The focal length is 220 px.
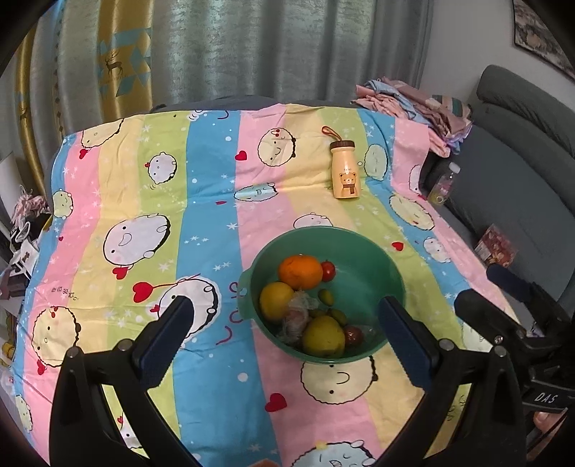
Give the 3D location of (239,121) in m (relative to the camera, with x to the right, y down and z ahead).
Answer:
(-0.117, -0.272, 0.471)

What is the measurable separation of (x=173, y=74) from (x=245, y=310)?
2.783 ft

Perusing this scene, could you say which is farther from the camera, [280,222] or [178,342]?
[280,222]

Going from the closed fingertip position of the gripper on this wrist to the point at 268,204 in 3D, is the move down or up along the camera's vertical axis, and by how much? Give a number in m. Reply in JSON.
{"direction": "up", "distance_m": 0.103}

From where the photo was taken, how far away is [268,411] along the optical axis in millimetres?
205

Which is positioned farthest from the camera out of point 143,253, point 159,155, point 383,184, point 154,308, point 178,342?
point 383,184

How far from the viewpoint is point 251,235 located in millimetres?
413

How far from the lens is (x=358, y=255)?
33.8 cm

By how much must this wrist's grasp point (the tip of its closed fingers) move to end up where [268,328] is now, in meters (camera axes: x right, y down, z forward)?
(-0.025, 0.088, 0.141)

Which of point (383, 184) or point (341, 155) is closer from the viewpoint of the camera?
point (341, 155)

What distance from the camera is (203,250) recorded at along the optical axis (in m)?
0.383

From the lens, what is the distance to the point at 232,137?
1.535 feet

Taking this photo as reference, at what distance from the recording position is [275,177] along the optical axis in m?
0.519

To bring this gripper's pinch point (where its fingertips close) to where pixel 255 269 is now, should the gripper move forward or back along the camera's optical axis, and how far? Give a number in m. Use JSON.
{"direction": "forward", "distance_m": 0.153}

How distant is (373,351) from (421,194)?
0.640 metres

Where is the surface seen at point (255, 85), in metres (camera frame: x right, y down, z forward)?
(-0.134, -0.603, 0.738)

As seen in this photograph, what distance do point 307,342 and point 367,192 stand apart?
0.468 meters

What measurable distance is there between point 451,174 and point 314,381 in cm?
69.3

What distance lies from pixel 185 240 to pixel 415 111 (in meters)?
0.757

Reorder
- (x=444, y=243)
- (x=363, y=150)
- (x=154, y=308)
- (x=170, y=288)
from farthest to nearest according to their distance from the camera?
(x=363, y=150)
(x=444, y=243)
(x=170, y=288)
(x=154, y=308)

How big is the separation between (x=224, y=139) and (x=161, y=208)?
0.222 m

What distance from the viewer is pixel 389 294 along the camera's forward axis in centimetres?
28.6

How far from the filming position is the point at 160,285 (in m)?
0.319

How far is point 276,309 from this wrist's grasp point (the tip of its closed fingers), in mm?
156

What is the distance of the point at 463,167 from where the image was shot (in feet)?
1.760

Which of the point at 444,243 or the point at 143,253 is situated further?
the point at 444,243

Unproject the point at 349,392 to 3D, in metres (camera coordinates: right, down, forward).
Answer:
(0.080, 0.206, 0.225)
